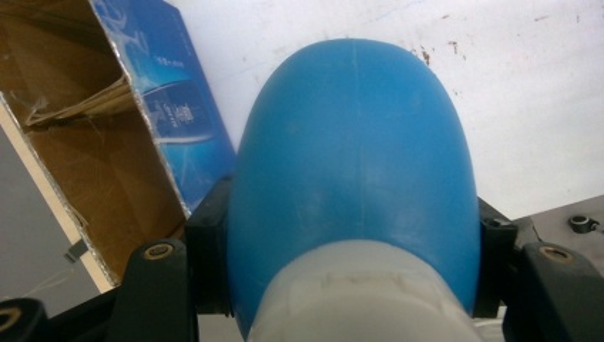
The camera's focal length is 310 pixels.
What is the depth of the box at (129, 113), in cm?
29.7
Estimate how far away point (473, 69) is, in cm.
36.8
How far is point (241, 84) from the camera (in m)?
0.383
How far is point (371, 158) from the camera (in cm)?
7.0
